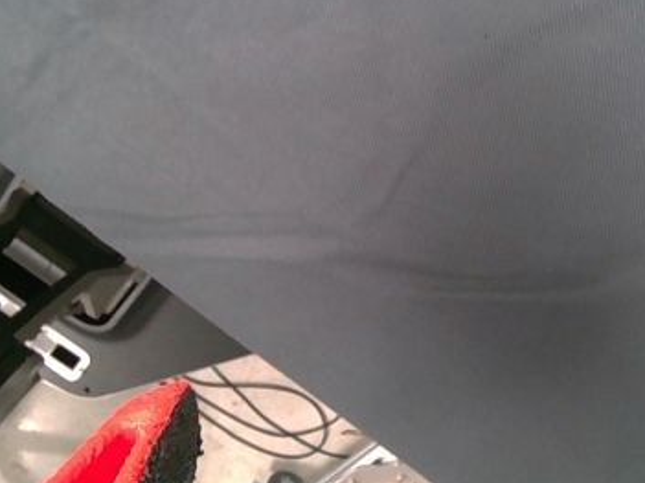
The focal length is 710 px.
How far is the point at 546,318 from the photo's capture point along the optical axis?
0.807 feet

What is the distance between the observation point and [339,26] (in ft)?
0.72

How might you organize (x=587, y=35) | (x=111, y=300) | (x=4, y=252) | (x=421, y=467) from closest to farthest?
(x=587, y=35) → (x=421, y=467) → (x=4, y=252) → (x=111, y=300)

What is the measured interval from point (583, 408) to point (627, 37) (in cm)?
13.5

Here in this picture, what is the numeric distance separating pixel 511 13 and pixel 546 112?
3.3cm

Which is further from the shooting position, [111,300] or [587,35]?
[111,300]

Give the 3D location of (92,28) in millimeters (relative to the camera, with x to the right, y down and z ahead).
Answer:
(-73, -68, 233)

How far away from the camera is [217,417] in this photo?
144.9cm

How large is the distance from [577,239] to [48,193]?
7.30 inches

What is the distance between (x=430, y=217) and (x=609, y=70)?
7.4 cm

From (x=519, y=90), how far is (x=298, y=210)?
0.08m

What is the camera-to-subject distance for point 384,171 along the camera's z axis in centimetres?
23.6

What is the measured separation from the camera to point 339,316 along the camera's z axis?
0.26 meters

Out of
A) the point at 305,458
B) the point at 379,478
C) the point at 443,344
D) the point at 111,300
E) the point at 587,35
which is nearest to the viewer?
the point at 587,35

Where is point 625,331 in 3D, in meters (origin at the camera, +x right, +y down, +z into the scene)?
(0.107, 0.032, 0.243)

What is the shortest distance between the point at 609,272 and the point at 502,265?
36 mm

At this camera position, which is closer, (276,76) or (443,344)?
(276,76)

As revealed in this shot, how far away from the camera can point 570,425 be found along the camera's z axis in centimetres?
26.1

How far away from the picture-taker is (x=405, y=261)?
0.25 metres

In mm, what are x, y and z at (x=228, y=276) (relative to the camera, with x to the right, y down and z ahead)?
(-33, 13, 262)

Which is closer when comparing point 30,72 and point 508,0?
point 508,0

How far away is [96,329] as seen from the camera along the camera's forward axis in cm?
98.6

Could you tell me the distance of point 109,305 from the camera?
0.96m
